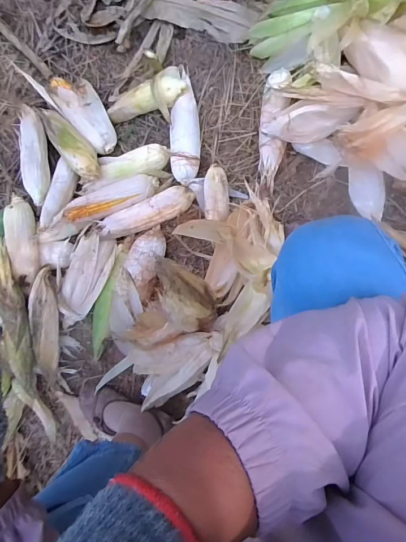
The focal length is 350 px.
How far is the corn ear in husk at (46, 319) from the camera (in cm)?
79.5
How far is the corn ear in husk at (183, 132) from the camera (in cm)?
78.2
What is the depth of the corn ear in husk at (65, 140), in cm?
80.7
